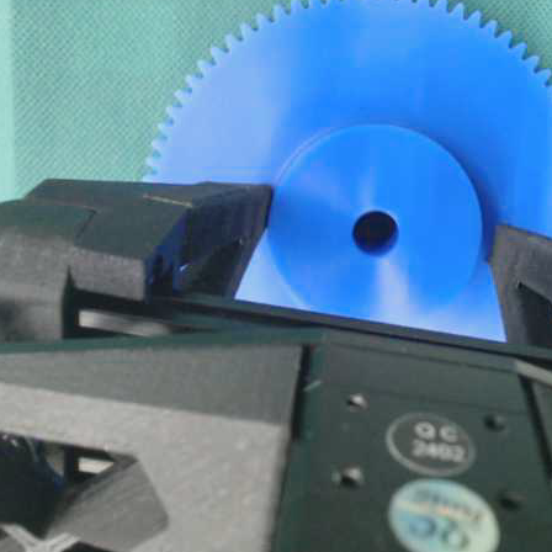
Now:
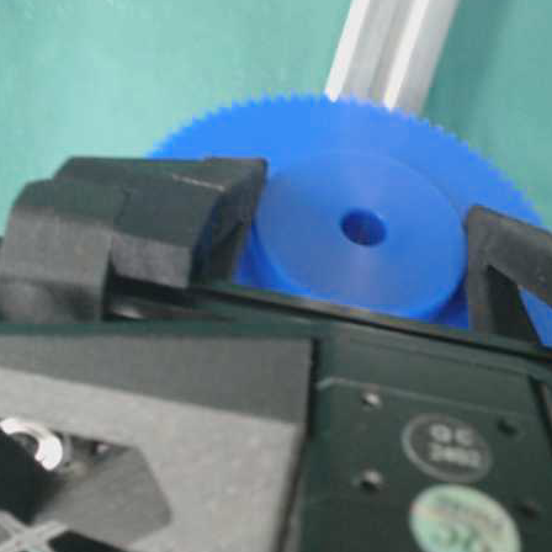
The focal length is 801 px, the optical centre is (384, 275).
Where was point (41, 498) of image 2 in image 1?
moved
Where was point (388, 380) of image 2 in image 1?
moved
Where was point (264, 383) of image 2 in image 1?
moved
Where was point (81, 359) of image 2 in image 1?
moved
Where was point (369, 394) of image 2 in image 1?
moved
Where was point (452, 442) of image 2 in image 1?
moved
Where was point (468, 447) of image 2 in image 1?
moved
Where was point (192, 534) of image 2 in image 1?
moved
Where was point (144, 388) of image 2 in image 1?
moved
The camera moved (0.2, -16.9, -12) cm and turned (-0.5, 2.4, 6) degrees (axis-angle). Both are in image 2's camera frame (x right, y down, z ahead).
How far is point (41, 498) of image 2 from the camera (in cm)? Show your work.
Match in image 1: it moved, so can't triangulate
Depth by eye ≈ 9.8 cm
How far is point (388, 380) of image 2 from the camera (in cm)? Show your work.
Match in image 1: it moved, so can't triangulate
Depth by eye ≈ 9.5 cm
